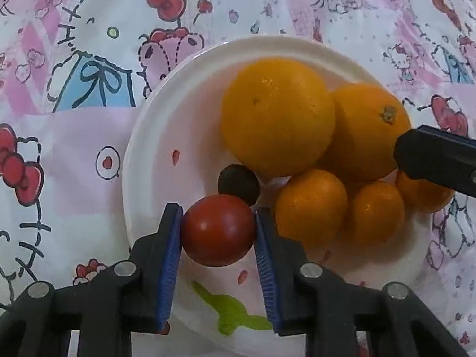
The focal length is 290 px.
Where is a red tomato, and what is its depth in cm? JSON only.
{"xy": [218, 229], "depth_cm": 10.5}
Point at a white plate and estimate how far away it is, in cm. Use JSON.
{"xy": [176, 154], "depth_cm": 16.3}
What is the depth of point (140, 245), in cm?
9.2
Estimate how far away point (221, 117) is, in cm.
15.9
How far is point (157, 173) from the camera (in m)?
0.15
